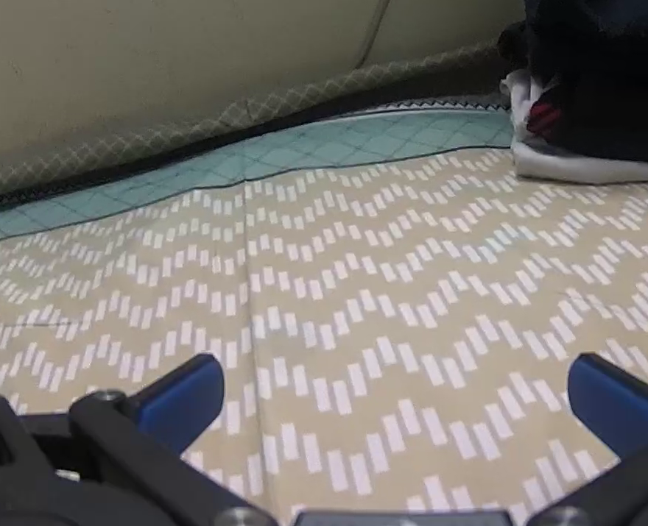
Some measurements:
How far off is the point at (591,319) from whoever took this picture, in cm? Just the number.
22.0
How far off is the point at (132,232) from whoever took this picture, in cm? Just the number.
35.2
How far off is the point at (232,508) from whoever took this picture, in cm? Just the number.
6.7
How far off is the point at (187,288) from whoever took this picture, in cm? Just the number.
29.0
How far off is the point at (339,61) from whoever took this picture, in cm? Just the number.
48.5
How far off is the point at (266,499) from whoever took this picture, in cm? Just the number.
17.5
